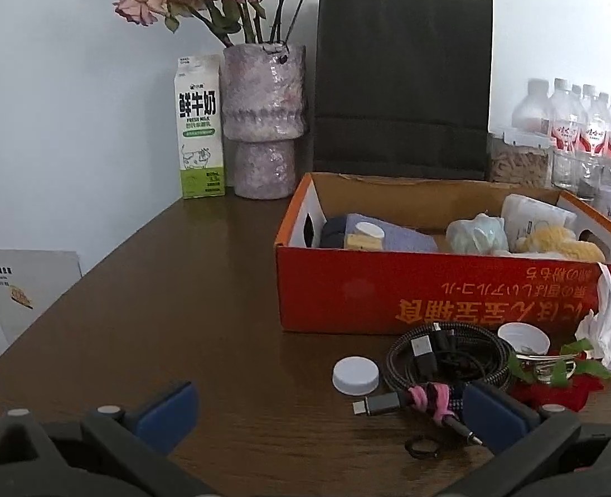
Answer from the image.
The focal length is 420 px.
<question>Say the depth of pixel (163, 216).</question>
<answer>about 0.594 m</answer>
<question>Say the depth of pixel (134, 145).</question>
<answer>about 0.760 m</answer>
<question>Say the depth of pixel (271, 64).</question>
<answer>about 0.557 m</answer>
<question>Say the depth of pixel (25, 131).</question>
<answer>about 0.777 m</answer>
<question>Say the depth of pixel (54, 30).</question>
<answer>about 0.680 m</answer>
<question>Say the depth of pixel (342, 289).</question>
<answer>about 0.292 m</answer>
